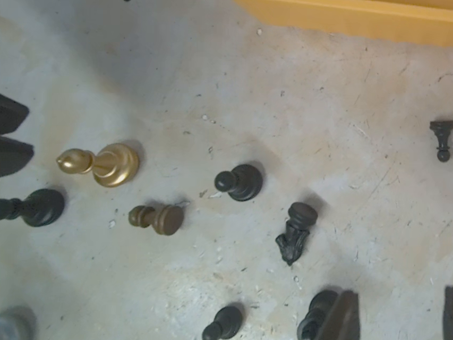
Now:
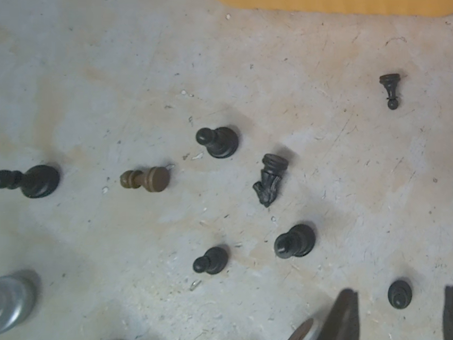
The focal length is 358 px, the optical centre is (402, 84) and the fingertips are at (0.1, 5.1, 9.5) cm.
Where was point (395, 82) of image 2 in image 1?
[448, 130]
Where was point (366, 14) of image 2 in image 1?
[418, 43]
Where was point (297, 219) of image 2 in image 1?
[324, 282]
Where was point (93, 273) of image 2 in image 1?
[93, 320]
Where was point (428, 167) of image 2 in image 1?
out of view
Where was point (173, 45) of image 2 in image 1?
[196, 60]
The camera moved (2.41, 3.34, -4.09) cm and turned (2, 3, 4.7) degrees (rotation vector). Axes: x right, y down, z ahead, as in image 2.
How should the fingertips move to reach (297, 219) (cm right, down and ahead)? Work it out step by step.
Match in image 1: (324, 282)
Lens distortion: small
With the camera's turn undone = (324, 282) rotated by (-2, -3, -4.7) degrees = (320, 308)
Disparity in y = 308 - 219 = 89 px
Pixels from centre = 308 - 84 = 224 px
Depth = (focal length * move down - pixels from centre * move ahead) / disparity = (358 * 3.34 - 224 * (-4.09)) / 89 = (1195.72 - (-916.16)) / 89 = 2111.88 / 89 = 23.7 cm
Right of the camera: about -7.0 cm
Down from the camera: about 8.3 cm
From the fingertips = (right, down, depth) - fingertips = (-7.0, 8.3, 23.7) - (0.1, 5.1, 9.5) = (-7.1, 3.2, 14.2) cm
If I closed now, would that point be between the fingertips? no
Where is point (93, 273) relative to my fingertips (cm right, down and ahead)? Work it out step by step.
Match in image 1: (93, 320)
Lens distortion: small
With the camera's turn undone = (93, 320) rotated by (-2, -3, -4.7) degrees = (73, 378)
Disparity in y = 378 - 273 = 105 px
Pixels from centre = 378 - 84 = 294 px
Depth = (focal length * move down - pixels from centre * move ahead) / disparity = (358 * 3.34 - 294 * (-4.09)) / 105 = (1195.72 - (-1202.46)) / 105 = 2398.18 / 105 = 22.8 cm
Right of the camera: about -19.8 cm
Down from the camera: about 11.3 cm
From the fingertips = (right, down, depth) - fingertips = (-19.8, 11.3, 22.8) - (0.1, 5.1, 9.5) = (-19.9, 6.2, 13.3) cm
If I closed now, would that point be between the fingertips? no
